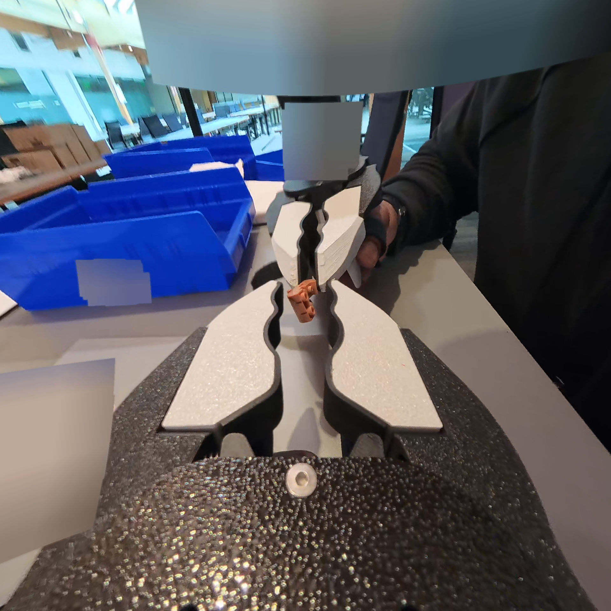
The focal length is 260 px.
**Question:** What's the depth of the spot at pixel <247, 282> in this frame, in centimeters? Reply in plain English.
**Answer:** The distance between the lens and the spot at pixel <247, 282> is 33.3 cm.

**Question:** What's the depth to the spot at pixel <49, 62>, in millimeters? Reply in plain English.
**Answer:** The z-distance from the camera to the spot at pixel <49, 62> is 4475 mm.

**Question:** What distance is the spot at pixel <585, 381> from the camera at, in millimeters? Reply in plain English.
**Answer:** The spot at pixel <585, 381> appears at a camera distance of 180 mm.

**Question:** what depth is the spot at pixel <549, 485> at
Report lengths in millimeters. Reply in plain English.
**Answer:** The depth of the spot at pixel <549, 485> is 142 mm.

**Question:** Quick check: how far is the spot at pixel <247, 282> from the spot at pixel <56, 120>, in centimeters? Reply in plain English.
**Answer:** The distance separating the spot at pixel <247, 282> and the spot at pixel <56, 120> is roughly 695.0 cm.

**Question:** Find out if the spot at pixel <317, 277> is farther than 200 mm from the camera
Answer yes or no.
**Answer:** No

